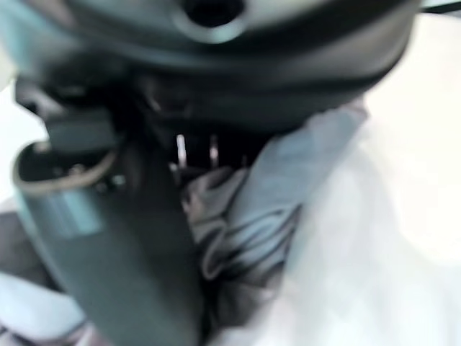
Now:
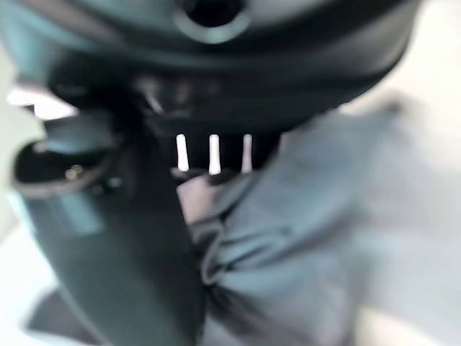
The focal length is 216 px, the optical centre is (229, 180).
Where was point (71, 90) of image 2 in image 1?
on the gripper
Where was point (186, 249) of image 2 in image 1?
on the gripper
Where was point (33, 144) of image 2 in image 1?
on the gripper
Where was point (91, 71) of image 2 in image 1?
on the gripper
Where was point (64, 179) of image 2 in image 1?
on the gripper
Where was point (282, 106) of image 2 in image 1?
on the gripper
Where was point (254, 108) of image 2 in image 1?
on the gripper
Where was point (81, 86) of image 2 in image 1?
on the gripper
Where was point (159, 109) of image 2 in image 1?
on the gripper
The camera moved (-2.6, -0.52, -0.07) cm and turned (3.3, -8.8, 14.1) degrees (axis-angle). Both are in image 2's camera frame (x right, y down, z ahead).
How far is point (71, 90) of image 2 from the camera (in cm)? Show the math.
Same point in image 1: it moves with the camera, so can't triangulate
Depth ≈ 5.8 cm
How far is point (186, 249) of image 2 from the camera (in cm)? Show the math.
Same point in image 1: it moves with the camera, so can't triangulate
Depth ≈ 8.8 cm
